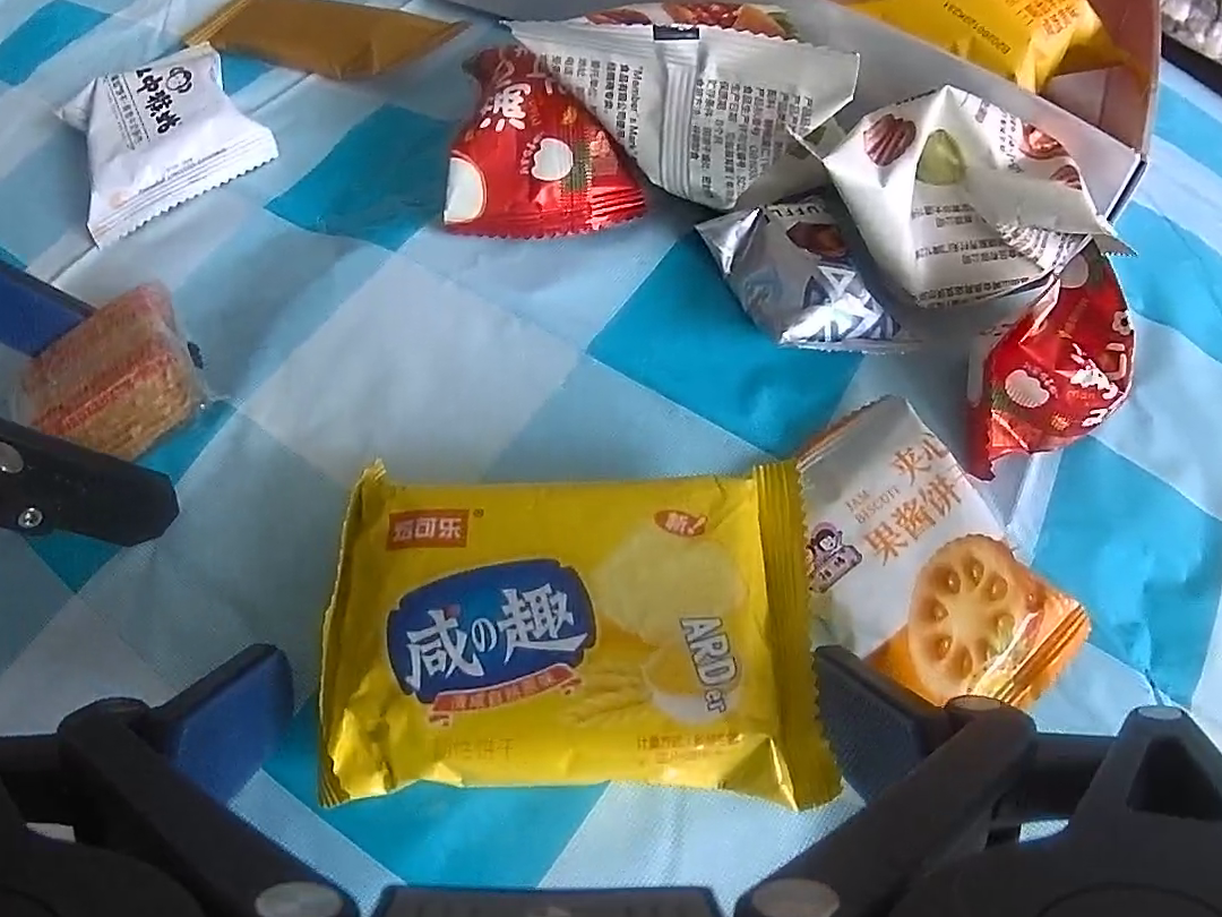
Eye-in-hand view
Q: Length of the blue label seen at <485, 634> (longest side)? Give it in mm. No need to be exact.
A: Roughly 35 millimeters
